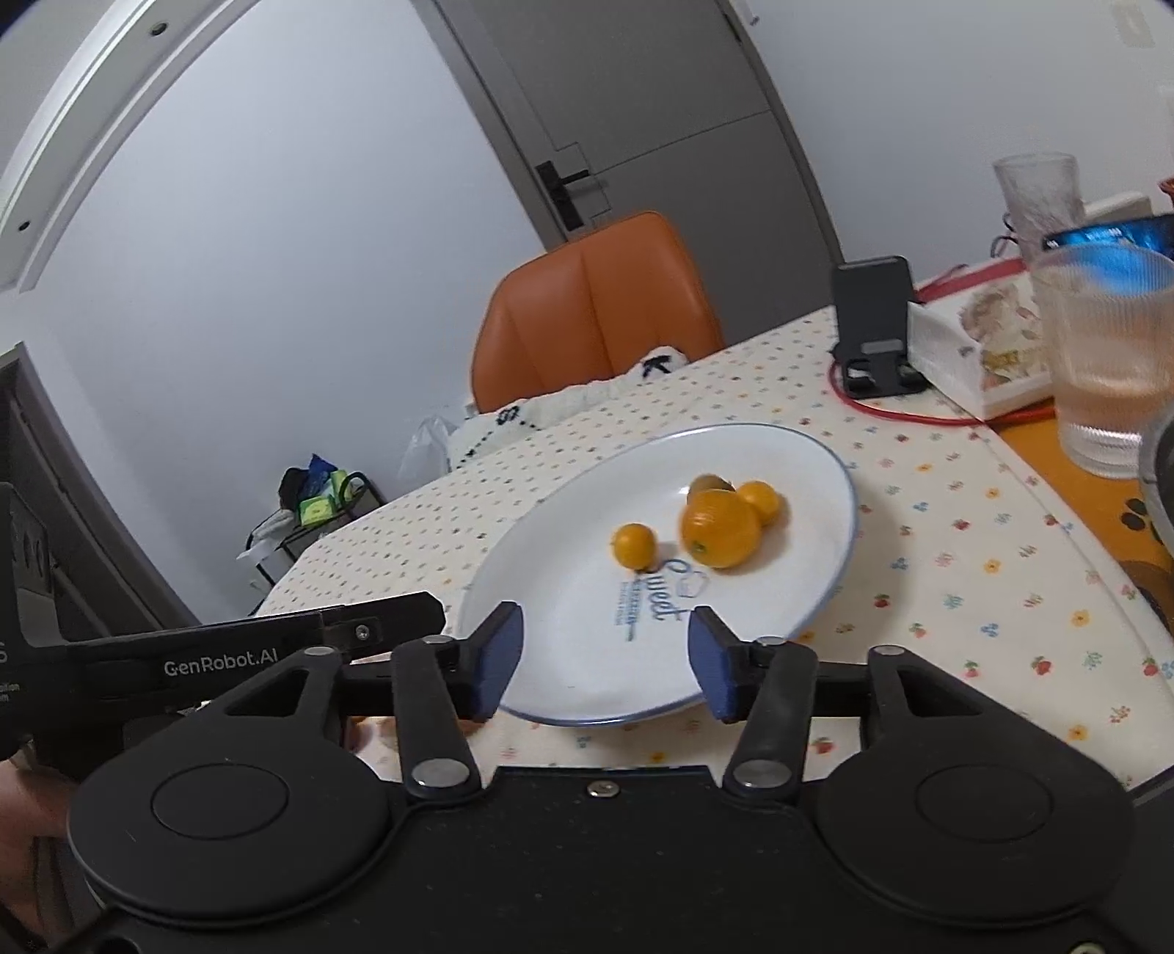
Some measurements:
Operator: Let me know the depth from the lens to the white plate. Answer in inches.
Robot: Approximately 10.1 inches
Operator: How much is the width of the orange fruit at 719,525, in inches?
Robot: Approximately 1.6 inches
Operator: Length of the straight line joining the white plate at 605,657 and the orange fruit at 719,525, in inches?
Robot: Approximately 3.3 inches
